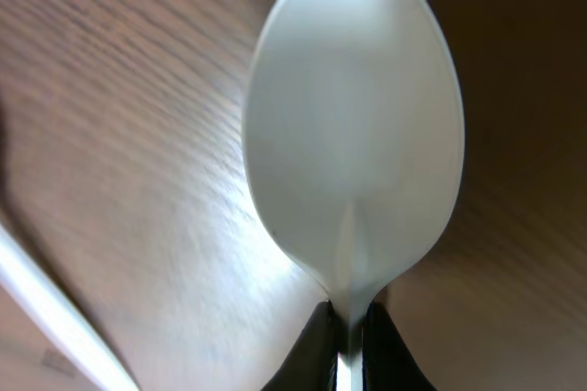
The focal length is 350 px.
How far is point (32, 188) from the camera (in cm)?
10.0
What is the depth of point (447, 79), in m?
0.079
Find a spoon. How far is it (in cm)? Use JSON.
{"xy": [354, 117], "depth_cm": 8.3}
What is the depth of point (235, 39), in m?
0.079
